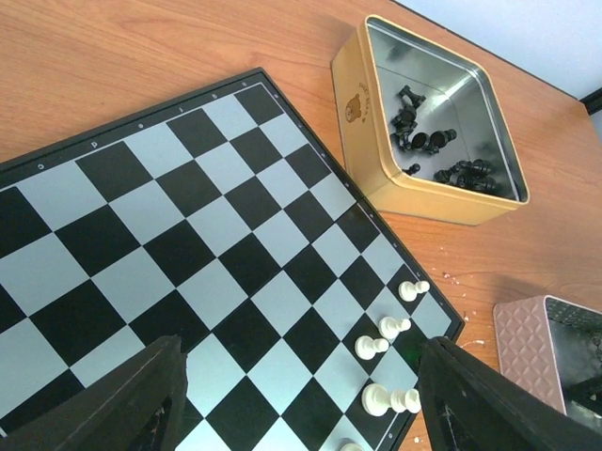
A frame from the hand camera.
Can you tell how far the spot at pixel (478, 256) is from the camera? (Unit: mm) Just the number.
383
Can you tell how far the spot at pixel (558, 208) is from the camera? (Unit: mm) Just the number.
505
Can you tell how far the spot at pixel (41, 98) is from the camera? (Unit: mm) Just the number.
231
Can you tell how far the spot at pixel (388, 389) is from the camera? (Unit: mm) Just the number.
254
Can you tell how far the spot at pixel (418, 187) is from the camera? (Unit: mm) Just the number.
299
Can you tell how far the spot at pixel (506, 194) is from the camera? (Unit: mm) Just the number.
385
